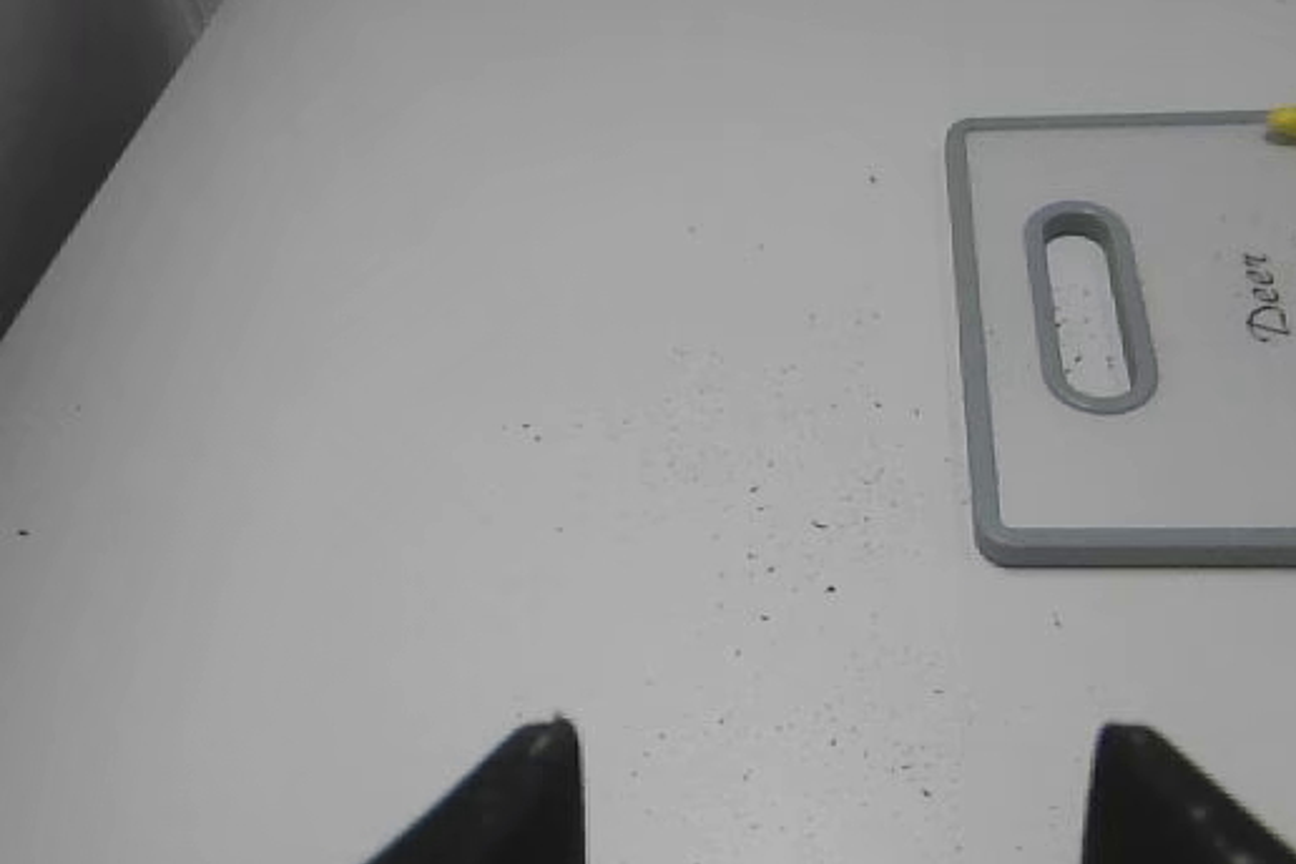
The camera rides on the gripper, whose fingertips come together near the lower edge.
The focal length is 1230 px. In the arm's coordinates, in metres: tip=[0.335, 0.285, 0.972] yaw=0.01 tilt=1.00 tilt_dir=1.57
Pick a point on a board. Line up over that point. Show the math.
Board: at (1181, 488)
Going straight down, the gripper lands: below the picture
Error right in the picture: about 0.123 m
Error up in the picture: about 0.199 m
Picture right, in the arm's axes = (cos(yaw), sin(yaw)) = (cos(0.01), sin(0.01)) = (1.000, 0.010)
Picture up, in the arm's axes = (-sin(yaw), cos(yaw)) = (-0.010, 1.000)
Move = error right * picture right + error up * picture up = 0.123 * (1.000, 0.010) + 0.199 * (-0.010, 1.000) = (0.121, 0.200) m
Goal = tip + move = (0.335, 0.285) + (0.121, 0.200) = (0.456, 0.485) m
Distance to move = sqrt(0.121^2 + 0.200^2) = 0.234 m
Already lined up (within 0.02 m)? 0.234 >= 0.02, so no
